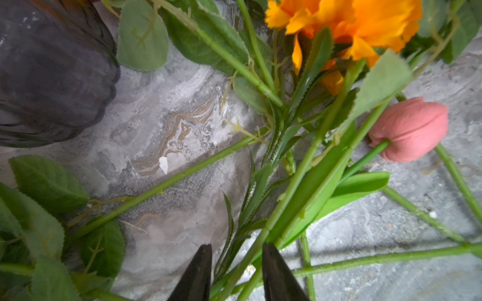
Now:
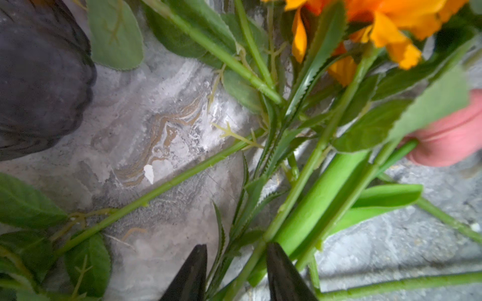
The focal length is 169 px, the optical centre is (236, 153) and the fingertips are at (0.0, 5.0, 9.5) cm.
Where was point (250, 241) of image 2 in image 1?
[255, 227]
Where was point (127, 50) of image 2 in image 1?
[151, 54]
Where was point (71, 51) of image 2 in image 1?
[99, 51]
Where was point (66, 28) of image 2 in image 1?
[96, 30]
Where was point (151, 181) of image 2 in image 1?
[165, 171]
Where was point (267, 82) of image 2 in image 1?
[271, 89]
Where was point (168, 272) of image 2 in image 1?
[178, 254]
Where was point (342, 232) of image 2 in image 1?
[329, 218]
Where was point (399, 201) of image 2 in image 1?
[372, 186]
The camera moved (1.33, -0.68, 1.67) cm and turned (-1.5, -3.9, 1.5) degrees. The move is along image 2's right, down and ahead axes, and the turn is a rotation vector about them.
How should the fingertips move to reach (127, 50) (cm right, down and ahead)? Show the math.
Same point in image 1: (151, 54)
Lens distortion: small
With the camera's turn undone = (151, 54) rotated by (1.5, 3.9, -1.5) degrees = (161, 53)
Disparity in x = 161 - 127 = 34 px
Pixels from centre = 161 - 236 = -75 px
Depth = (focal length * move right - pixels from centre * move ahead) / disparity = (169 * 1.33 - (-75) * 1.67) / 34 = (224.77 - (-125.25)) / 34 = 350.02 / 34 = 10.3 cm
Right of the camera ~ -6.7 cm
Down from the camera ~ -5.9 cm
Offset = (right, down, depth) - fingertips = (-6.7, -5.9, 10.3) - (0.0, 5.0, 9.5) = (-6.7, -10.9, 0.8) cm
Would closing now pinch that exact spot? no
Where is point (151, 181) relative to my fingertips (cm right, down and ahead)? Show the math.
Same point in image 1: (165, 171)
Lens distortion: small
With the camera's turn undone = (165, 171) rotated by (1.5, 3.9, -1.5) degrees = (179, 168)
Disparity in x = 179 - 151 = 28 px
Pixels from centre = 179 - 236 = -57 px
Depth = (focal length * move right - pixels from centre * move ahead) / disparity = (169 * 1.33 - (-57) * 1.67) / 28 = (224.77 - (-95.19)) / 28 = 319.96 / 28 = 11.4 cm
Right of the camera ~ -5.8 cm
Down from the camera ~ 1.7 cm
Offset = (right, down, depth) - fingertips = (-5.8, 1.7, 11.4) - (0.0, 5.0, 9.5) = (-5.8, -3.3, 1.9) cm
Would closing now pinch that exact spot? no
